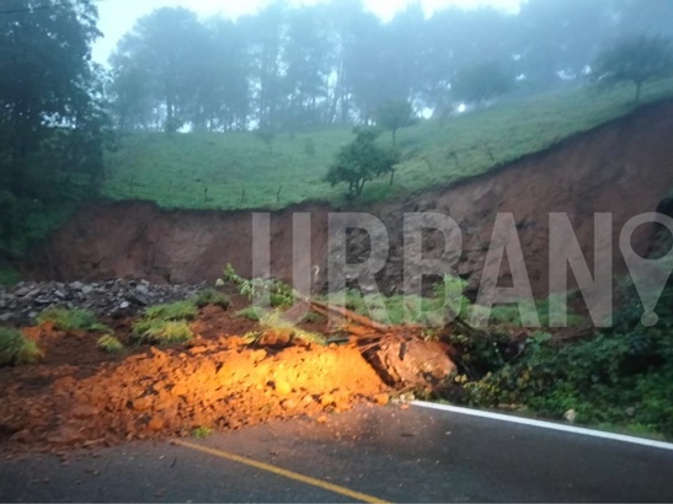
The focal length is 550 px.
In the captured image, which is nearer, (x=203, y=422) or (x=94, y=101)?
(x=203, y=422)

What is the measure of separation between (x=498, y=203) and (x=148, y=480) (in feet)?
55.9

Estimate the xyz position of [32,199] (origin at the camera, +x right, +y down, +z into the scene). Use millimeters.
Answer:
(-13089, -2252, 23412)

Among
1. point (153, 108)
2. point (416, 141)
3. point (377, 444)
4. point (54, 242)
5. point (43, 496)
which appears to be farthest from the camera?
point (153, 108)

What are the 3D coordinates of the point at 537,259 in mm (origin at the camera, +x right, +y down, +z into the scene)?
(6214, 248, 16972)

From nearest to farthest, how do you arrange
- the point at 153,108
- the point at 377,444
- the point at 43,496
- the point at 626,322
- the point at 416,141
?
the point at 43,496, the point at 377,444, the point at 626,322, the point at 416,141, the point at 153,108

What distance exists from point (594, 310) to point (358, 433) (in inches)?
303

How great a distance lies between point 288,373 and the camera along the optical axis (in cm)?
708

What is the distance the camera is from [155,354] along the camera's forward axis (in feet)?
25.6

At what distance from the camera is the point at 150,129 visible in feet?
146

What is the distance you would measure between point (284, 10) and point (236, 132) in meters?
19.7

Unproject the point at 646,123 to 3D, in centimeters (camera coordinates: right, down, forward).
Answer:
(1116, -463, 1975)

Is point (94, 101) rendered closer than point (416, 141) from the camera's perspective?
Yes

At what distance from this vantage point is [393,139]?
30.4 meters

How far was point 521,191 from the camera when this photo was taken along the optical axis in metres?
19.4

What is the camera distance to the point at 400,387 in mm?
7484

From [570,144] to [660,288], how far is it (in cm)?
1246

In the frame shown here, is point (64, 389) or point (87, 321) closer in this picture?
point (64, 389)

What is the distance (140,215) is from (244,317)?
52.3 feet

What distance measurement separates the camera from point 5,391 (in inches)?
260

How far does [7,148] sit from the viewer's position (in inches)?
916

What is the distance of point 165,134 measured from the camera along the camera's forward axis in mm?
38499

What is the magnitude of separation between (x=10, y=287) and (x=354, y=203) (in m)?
13.2
